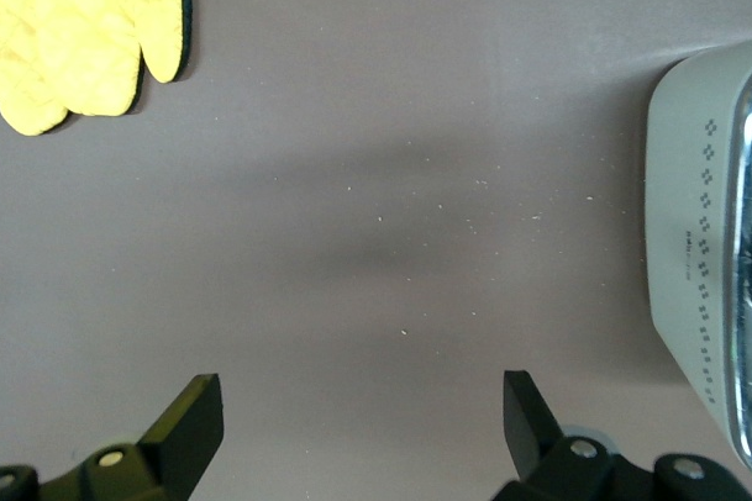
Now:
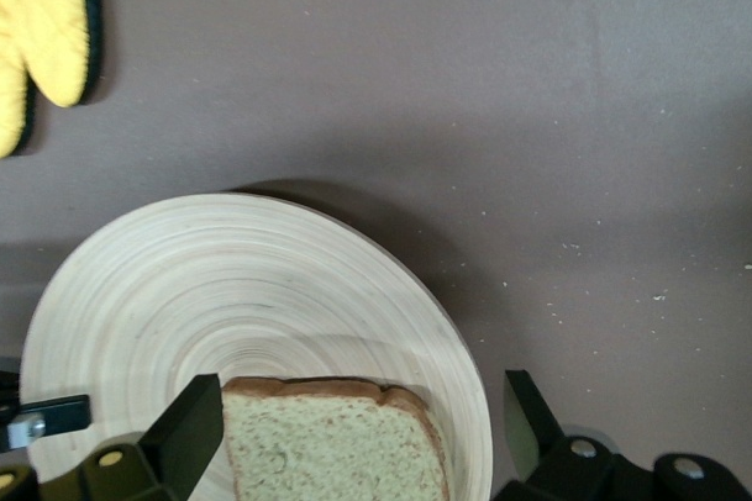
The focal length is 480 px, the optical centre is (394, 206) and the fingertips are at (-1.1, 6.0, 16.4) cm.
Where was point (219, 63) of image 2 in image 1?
[264, 58]
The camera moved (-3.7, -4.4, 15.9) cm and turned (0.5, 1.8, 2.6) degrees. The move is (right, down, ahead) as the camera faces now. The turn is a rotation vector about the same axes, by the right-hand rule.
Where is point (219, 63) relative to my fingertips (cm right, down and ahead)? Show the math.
Same point in image 1: (264, 58)
Lens distortion: small
Without the rotation = (264, 58) rotated by (-0.5, -1.8, -2.6) degrees = (241, 68)
Parallax in x = 241 - 219 = 22 px
Pixels from centre = 241 - 394 = -153 px
Depth = (focal length * move right - pixels from centre * move ahead) / parallax = (480 * (-3.7) - (-153) * 15.9) / 22 = (-1776 - (-2432.7)) / 22 = 656.7 / 22 = 29.9 cm
Right of the camera ~ -11.0 cm
Down from the camera ~ -9.0 cm
From the fingertips = (right, down, depth) - fingertips = (-11.0, -9.0, 29.9) - (-1.1, 6.0, 16.4) = (-9.9, -15.0, 13.5) cm
Between the fingers? no
